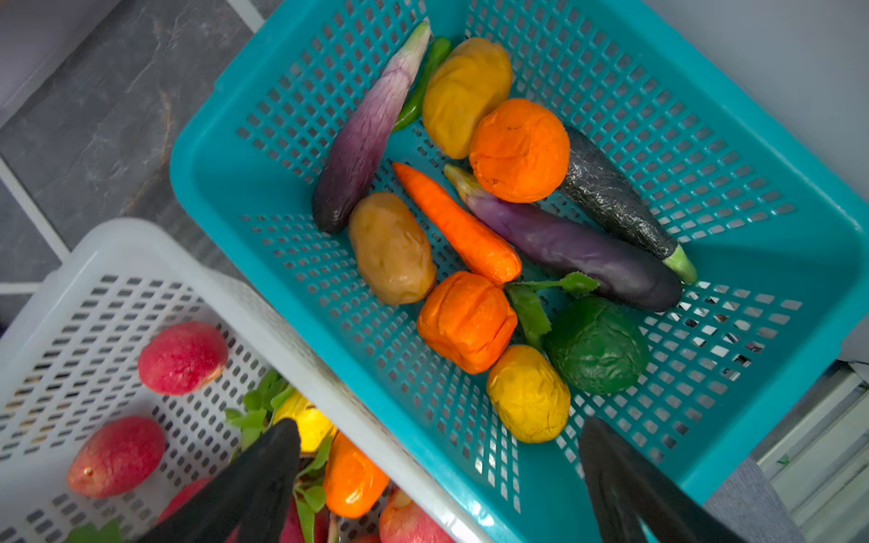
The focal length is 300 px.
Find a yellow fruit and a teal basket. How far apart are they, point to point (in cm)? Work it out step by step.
Yellow fruit: pixel (528, 392), depth ≈ 20.2 cm
Teal basket: pixel (705, 140), depth ≈ 18.9 cm
Gap in the image plane ≈ 18.5 cm
Depth gap = 20.2 - 18.9 = 1.3 cm
Straight-line distance = √(gap in the image plane² + depth gap²) = √(18.5² + 1.3²) = 18.5 cm
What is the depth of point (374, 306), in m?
0.229
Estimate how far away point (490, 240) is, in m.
0.241
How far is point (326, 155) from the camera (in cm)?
26.0
